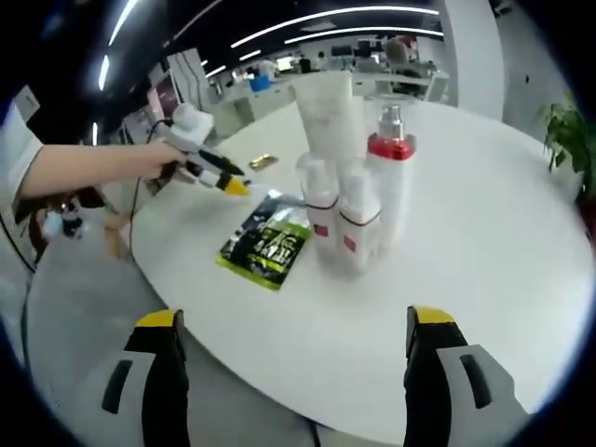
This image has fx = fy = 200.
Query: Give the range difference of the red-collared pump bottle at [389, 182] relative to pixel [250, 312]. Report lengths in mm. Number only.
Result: -53
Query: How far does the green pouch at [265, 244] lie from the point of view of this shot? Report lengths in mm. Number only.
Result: 263
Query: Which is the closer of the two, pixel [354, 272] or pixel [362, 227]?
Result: pixel [362, 227]
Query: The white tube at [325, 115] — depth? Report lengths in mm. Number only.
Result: 156
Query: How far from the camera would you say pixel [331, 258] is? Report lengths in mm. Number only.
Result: 225
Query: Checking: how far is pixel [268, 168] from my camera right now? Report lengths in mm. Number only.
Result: 434
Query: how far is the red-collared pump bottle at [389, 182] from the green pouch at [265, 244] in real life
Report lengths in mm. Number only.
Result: 176
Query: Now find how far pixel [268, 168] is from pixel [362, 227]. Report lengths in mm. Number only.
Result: 334
